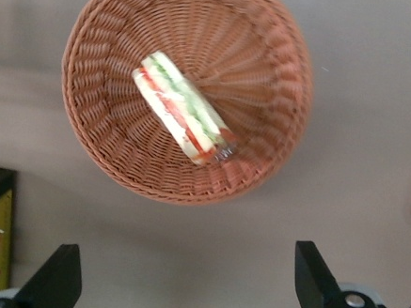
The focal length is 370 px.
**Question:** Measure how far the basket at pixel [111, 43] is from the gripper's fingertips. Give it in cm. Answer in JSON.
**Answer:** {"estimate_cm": 34.8}

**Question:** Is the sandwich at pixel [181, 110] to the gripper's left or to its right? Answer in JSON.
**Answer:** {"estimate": "left"}

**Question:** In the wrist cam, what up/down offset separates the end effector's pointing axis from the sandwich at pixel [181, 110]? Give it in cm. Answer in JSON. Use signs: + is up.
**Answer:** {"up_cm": 1.8}

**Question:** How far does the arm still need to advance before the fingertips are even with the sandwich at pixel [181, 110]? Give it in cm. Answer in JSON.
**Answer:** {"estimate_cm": 23.8}

